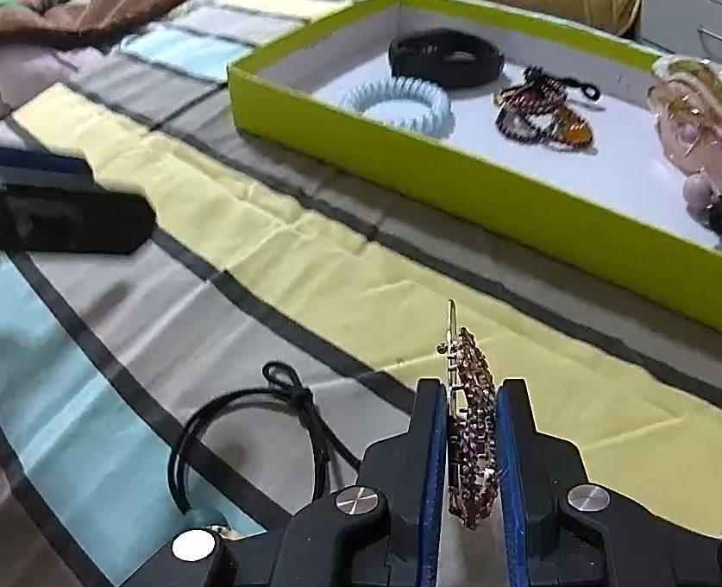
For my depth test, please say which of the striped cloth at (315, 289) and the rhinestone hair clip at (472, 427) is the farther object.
The striped cloth

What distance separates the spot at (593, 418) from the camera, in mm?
143 mm

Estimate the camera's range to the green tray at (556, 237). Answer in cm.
17.6 cm

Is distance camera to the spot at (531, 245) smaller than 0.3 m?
Yes

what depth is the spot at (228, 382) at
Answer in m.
0.163 m

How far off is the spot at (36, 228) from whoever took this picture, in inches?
4.2 in

